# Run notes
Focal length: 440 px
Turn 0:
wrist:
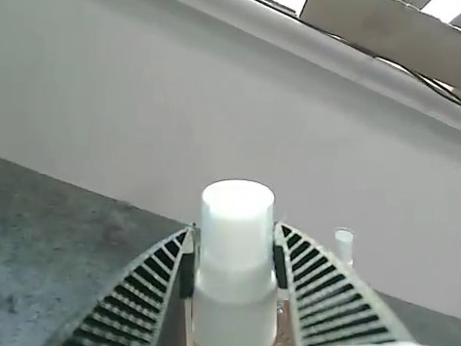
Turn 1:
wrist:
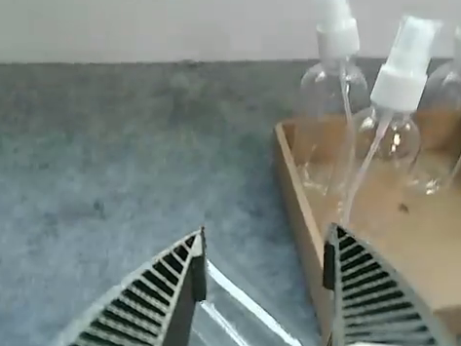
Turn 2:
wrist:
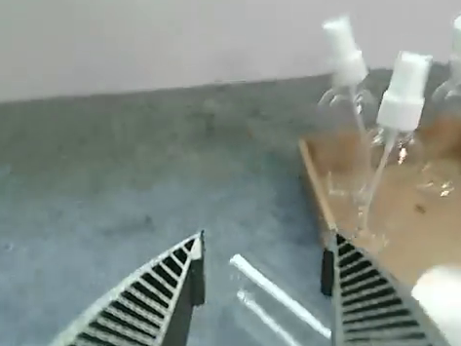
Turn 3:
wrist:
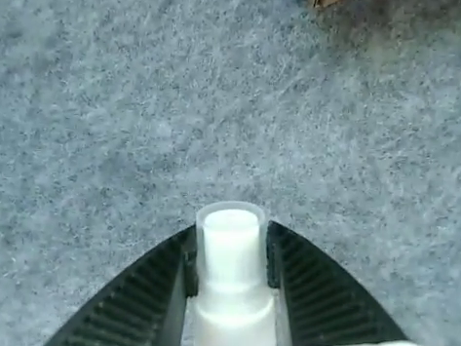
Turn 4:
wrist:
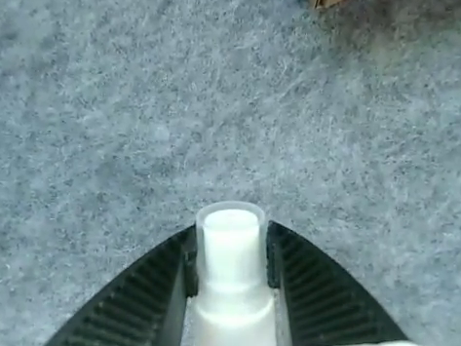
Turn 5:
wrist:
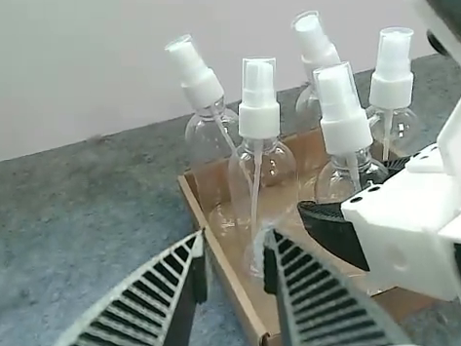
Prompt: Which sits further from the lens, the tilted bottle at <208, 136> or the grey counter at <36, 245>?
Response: grey counter

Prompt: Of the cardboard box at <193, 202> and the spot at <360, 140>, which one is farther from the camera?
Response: cardboard box at <193, 202>

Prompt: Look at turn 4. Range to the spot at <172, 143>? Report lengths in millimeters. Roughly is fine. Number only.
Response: 172

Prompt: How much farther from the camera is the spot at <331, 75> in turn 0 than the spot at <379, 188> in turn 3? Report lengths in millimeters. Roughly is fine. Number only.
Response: 302

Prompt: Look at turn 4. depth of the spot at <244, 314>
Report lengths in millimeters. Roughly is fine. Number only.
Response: 125

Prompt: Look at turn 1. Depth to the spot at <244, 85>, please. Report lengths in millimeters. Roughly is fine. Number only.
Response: 419

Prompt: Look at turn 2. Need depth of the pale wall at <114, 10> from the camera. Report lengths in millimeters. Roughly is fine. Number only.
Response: 438

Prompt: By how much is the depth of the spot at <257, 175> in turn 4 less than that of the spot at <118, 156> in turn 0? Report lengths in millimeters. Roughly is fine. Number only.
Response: 336

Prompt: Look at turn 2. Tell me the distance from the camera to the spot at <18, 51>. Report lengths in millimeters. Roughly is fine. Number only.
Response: 466

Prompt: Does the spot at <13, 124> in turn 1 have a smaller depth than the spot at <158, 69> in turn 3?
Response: no

